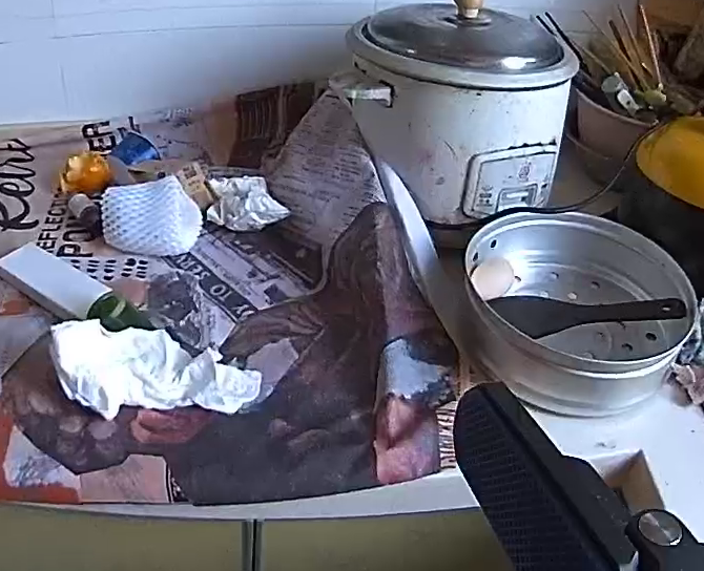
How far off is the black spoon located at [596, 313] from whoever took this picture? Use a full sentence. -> The scene depth at the black spoon located at [596, 313] is 21.0 inches.
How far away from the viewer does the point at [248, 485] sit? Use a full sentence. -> Relative to the camera, the point at [248, 485] sits at a depth of 16.5 inches.
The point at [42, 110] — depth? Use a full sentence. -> The point at [42, 110] lies at roughly 30.1 inches from the camera.
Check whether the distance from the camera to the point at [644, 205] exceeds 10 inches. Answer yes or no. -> Yes.
